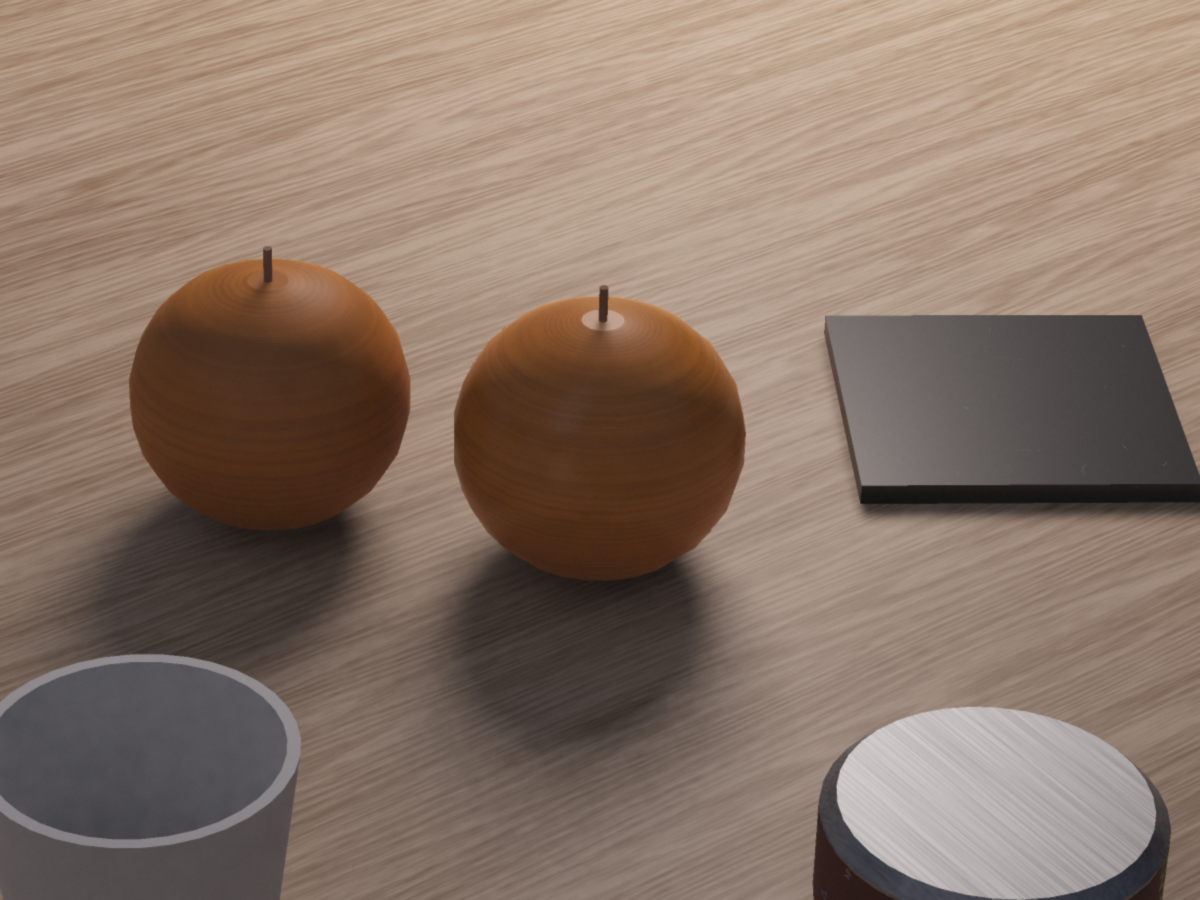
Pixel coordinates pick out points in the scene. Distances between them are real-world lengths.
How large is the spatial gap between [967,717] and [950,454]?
175mm

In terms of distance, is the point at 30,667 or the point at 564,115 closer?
the point at 30,667

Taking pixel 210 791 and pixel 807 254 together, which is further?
pixel 807 254

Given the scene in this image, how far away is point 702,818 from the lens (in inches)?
37.21

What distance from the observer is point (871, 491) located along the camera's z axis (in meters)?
1.073

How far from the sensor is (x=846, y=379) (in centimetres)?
112.3

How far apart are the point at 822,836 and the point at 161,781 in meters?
0.159

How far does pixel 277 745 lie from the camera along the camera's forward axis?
0.835 metres

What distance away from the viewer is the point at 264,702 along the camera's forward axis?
0.839 m

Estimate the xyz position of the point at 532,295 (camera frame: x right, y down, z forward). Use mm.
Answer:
(-21, -49, 1175)

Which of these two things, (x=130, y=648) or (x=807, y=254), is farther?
(x=807, y=254)

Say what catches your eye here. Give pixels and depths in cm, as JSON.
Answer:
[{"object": "tile", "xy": [1007, 410], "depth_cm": 111.0}]

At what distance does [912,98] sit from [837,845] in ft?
1.557

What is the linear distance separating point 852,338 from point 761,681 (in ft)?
0.588

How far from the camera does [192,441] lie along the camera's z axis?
1.015 m

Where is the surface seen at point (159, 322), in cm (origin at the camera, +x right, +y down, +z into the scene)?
(-12.2, -3.5, 103.1)

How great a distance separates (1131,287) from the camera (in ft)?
3.906

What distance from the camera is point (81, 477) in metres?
1.075
